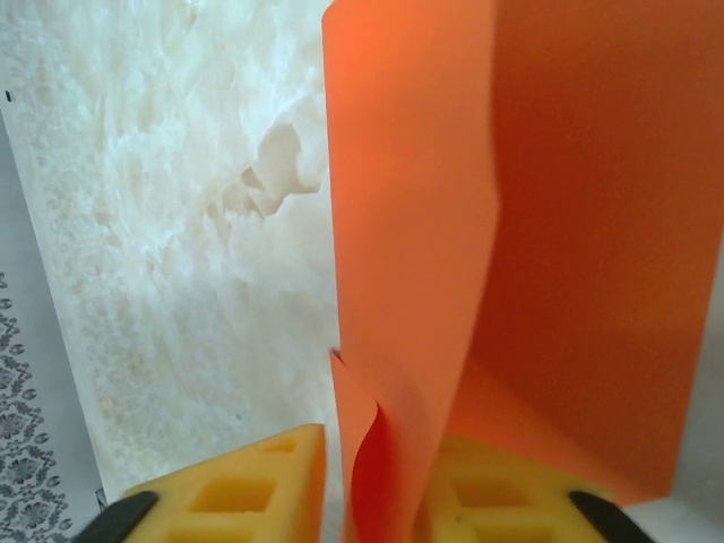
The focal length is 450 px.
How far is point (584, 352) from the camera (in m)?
0.09
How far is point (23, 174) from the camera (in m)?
0.49
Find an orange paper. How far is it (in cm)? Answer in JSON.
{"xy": [569, 118], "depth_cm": 8.1}
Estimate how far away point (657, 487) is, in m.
0.09
